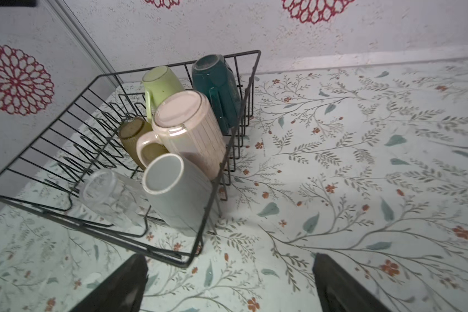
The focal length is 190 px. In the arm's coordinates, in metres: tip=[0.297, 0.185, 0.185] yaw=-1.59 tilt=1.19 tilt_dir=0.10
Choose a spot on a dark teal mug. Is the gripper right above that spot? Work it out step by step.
Dark teal mug: at (213, 78)
Going straight down, the gripper lands at: (270, 301)
Error right in the image ≈ -0.036 m
Error up in the image ≈ 0.269 m
Image right, in the arm's axes = (cos(yaw), sin(yaw)) = (cos(-1.59), sin(-1.59)) = (-0.019, -1.000)
Image up, in the arm's axes = (-sin(yaw), cos(yaw)) = (1.000, -0.019)
Move = error right · image right + error up · image up = -0.036 · (-0.019, -1.000) + 0.269 · (1.000, -0.019) = (0.270, 0.031) m
Target = tip + move = (0.297, 0.185) + (0.270, 0.031) = (0.567, 0.216) m
Length of the move = √(0.270² + 0.031²) = 0.272 m
Lined up (within 0.02 m)? 0.272 ≥ 0.02, so no
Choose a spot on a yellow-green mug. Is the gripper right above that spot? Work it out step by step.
Yellow-green mug: at (161, 83)
Going straight down, the gripper lands at: (270, 301)
Error right in the image ≈ -0.145 m
Error up in the image ≈ 0.312 m
Image right, in the arm's axes = (cos(yaw), sin(yaw)) = (cos(-1.59), sin(-1.59)) = (-0.019, -1.000)
Image up, in the arm's axes = (-sin(yaw), cos(yaw)) = (1.000, -0.019)
Move = error right · image right + error up · image up = -0.145 · (-0.019, -1.000) + 0.312 · (1.000, -0.019) = (0.315, 0.139) m
Target = tip + move = (0.297, 0.185) + (0.315, 0.139) = (0.612, 0.324) m
Length of the move = √(0.315² + 0.139²) = 0.344 m
Lined up (within 0.02 m)? 0.344 ≥ 0.02, so no
